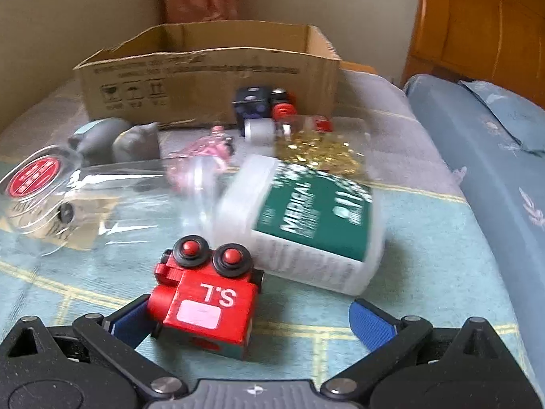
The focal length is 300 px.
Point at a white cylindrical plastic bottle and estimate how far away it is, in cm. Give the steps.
Pixel: (308, 226)
Opposite edges: (221, 199), (382, 248)
Span in the image = sqrt((382 - 221)^2 + (248 - 199)^2) = 168 px
Real span: about 8.2 cm
Depth = focal length * real span / span in the image = 300 * 8.2 / 168 = 14.6 cm
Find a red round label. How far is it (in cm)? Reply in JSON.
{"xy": [42, 170], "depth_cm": 16.9}
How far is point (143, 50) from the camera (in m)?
0.341
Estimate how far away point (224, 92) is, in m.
0.240
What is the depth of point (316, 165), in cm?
20.7
